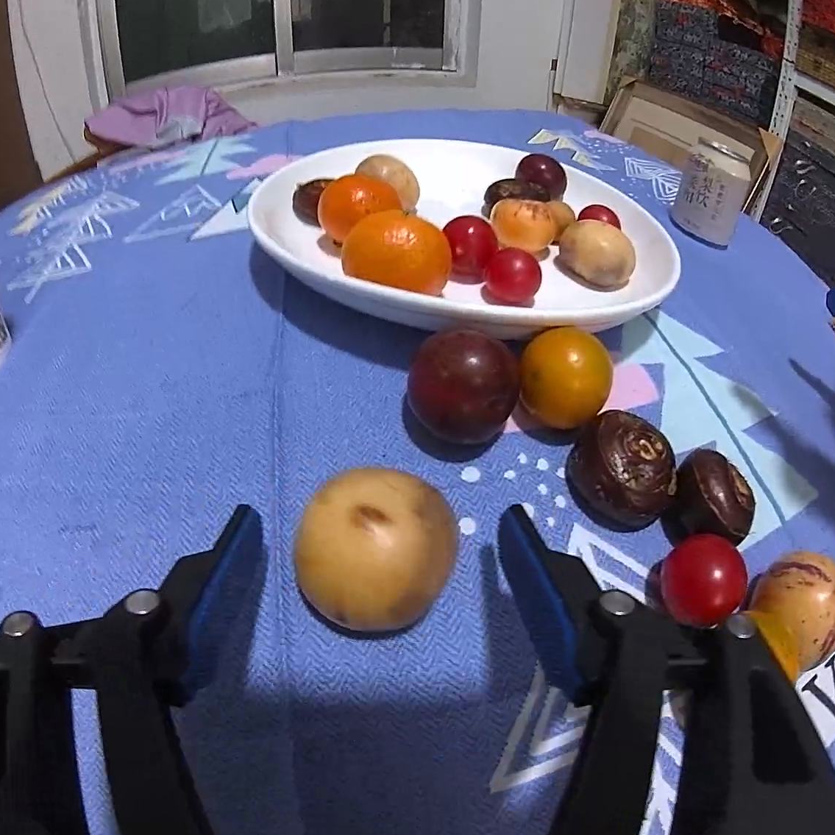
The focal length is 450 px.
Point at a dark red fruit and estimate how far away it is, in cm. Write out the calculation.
Location: (463, 387)
Opposite edges: (444, 442), (481, 333)
Size in the image = sqrt((481 - 444)^2 + (442 - 333)^2) = 115 px
Actual size: about 3.9 cm
Depth = focal length * actual size / size in the image = 450 * 3.9 / 115 = 15.3 cm
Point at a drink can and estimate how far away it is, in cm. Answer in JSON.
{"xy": [710, 192], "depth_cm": 27.7}
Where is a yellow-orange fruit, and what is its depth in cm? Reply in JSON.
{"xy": [566, 378], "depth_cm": 14.7}
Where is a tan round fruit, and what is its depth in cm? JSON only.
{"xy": [377, 551], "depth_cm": 10.0}
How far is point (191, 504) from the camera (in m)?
0.145
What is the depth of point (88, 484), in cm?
14.8
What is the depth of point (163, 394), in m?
0.180
